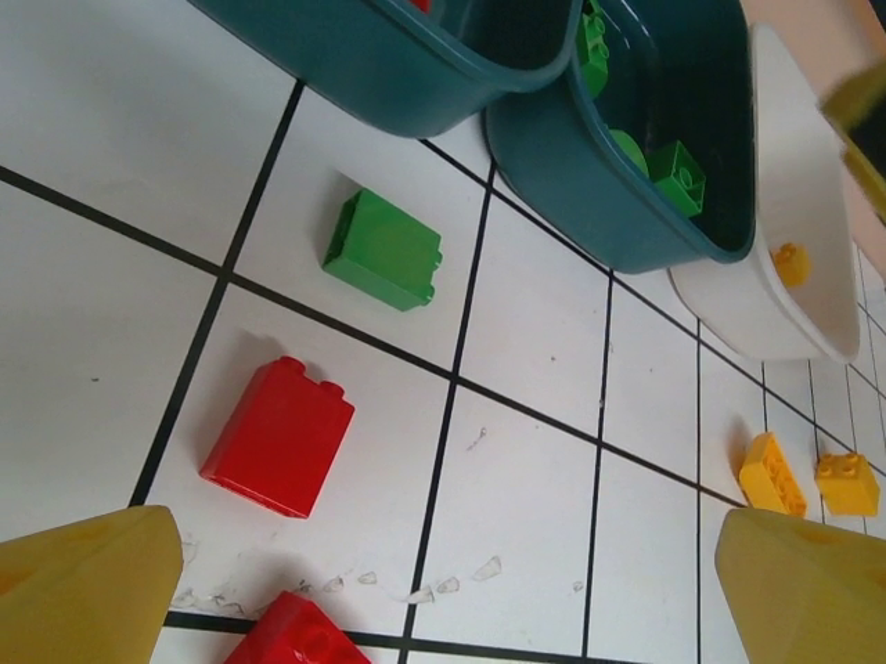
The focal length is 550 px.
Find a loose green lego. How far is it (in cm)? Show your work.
Position in the image: (384, 249)
Edges: (337, 226), (434, 276)
Size in pixels = sqrt((434 - 337)^2 + (276 - 226)^2) = 109 px
True size: about 4.1 cm
Depth = focal length * true size / size in pixels = 550 * 4.1 / 109 = 20.7 cm
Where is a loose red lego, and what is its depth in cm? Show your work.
Position in the image: (277, 437)
Edges: (251, 500), (312, 379)
Size in pixels = sqrt((312 - 251)^2 + (500 - 379)^2) = 136 px
True size: about 4.0 cm
Depth = focal length * true size / size in pixels = 550 * 4.0 / 136 = 16.2 cm
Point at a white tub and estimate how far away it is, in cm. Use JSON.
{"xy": [796, 181], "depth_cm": 47.3}
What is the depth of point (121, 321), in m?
0.156
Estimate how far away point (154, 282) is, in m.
0.164
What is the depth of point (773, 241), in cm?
46.3
